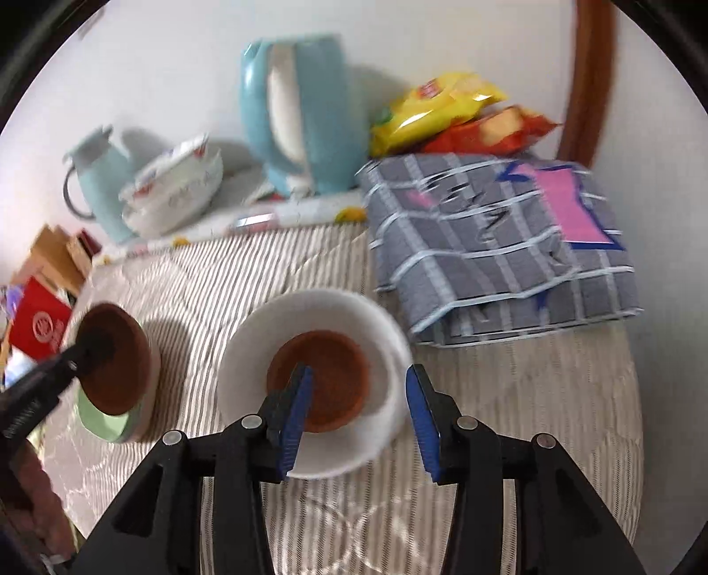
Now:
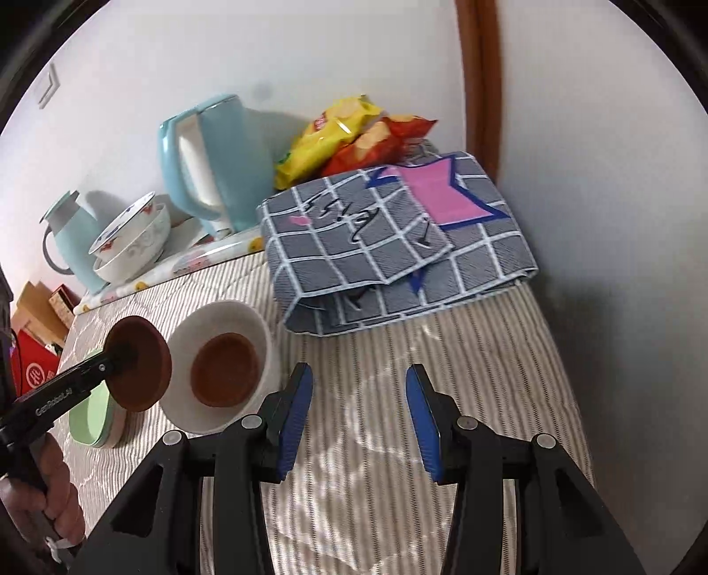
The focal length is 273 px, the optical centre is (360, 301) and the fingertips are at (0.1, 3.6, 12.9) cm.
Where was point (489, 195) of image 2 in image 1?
[607, 221]
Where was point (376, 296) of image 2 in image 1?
[500, 308]
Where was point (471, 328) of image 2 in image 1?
[575, 357]
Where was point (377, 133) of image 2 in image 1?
[510, 122]
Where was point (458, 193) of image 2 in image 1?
[581, 211]
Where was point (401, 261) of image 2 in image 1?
[534, 274]
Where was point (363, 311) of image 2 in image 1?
[487, 323]
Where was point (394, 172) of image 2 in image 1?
[526, 171]
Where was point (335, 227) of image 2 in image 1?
[460, 218]
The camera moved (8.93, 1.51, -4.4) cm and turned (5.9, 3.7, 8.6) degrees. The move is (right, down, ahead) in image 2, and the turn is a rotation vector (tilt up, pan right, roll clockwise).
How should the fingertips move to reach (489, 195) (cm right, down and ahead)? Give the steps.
Match in image 1: (607, 221)
Lens distortion: too large to triangulate
Depth by eye ≈ 25.2 cm
Right of the camera ≈ 13.8 cm
Down from the camera ≈ -11.3 cm
From the fingertips = (right, down, depth) - fingertips = (13.8, -11.3, 25.2) - (0.1, 3.6, 12.9) = (13.7, -14.9, 12.3) cm
Is that point where the fingertips would close? no
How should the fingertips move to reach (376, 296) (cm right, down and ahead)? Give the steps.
Match in image 1: (500, 308)
Lens distortion: too large to triangulate
Depth by eye ≈ 25.6 cm
Right of the camera = (x - centre x) * depth / focal length = (376 - 360) * 25.6 / 273 = 1.5 cm
Down from the camera = (y - centre y) * depth / focal length = (296 - 301) * 25.6 / 273 = -0.5 cm
From the fingertips = (right, down, depth) - fingertips = (1.5, -0.5, 25.6) - (0.1, 3.6, 12.9) = (1.4, -4.1, 12.7) cm
Is that point where the fingertips would close? no
